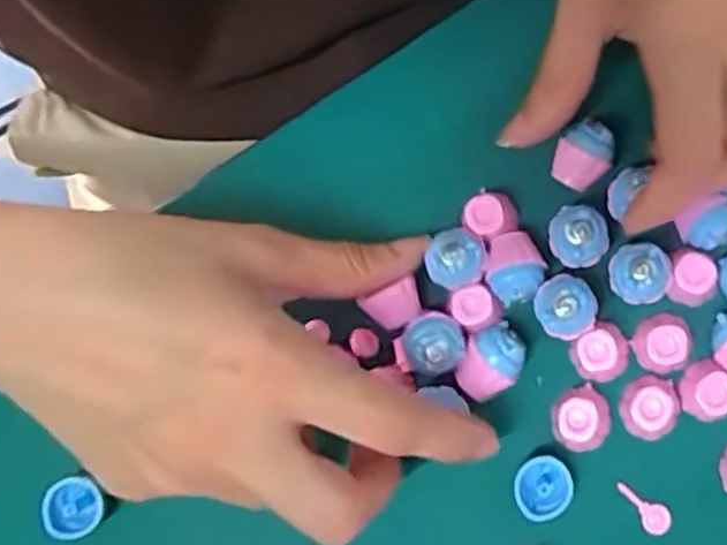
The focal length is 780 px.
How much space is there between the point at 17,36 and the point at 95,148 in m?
0.059

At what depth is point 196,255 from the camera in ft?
0.794

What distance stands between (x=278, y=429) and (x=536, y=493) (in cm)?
9.1

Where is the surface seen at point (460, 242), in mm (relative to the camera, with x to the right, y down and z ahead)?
(34, -11, 259)

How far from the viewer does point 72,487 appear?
302 mm

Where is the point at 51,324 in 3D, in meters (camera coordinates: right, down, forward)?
(-0.076, 0.011, 0.230)

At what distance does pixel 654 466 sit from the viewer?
0.839 ft

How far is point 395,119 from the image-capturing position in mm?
293

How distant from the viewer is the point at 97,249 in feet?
0.774

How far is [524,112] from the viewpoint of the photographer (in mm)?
250

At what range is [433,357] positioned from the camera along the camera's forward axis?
10.10 inches

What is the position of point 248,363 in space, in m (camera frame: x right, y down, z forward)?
(-0.027, 0.023, 0.226)

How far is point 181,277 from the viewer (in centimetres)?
23.6

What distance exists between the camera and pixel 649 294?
0.801 ft
